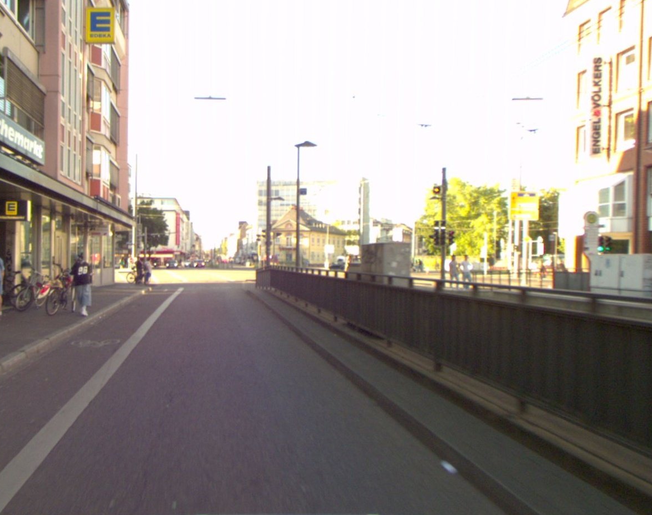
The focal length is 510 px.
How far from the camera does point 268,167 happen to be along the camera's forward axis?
90.2ft

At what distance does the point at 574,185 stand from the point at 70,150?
30362mm

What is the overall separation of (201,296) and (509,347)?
17.3m

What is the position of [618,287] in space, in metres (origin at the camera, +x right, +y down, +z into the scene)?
(8.49, 0.96, 18.42)

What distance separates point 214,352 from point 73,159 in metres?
11.0

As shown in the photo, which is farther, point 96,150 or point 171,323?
point 96,150

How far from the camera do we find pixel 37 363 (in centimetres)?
741

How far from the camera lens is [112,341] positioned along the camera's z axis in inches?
372

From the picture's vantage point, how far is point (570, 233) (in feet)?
118

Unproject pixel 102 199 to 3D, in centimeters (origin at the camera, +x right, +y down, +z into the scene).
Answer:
(-1033, -265, 2137)

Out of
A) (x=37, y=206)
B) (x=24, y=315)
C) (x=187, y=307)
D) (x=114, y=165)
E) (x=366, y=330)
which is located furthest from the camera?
(x=114, y=165)

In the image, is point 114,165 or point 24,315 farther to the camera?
point 114,165

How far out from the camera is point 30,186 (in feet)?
35.8

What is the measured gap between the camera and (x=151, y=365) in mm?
7514

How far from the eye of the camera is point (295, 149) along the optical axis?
1473 cm

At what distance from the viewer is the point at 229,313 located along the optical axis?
14.1 meters

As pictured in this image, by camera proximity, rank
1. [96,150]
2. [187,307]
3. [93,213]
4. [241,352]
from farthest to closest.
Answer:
1. [96,150]
2. [93,213]
3. [187,307]
4. [241,352]

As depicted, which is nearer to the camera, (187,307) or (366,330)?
(366,330)

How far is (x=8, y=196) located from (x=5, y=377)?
792cm

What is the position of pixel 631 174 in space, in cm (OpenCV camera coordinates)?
(1512, -430, 3161)

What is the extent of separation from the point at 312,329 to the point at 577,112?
30742 mm

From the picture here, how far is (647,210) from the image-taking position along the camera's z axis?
30.6 m

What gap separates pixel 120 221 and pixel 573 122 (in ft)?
92.6
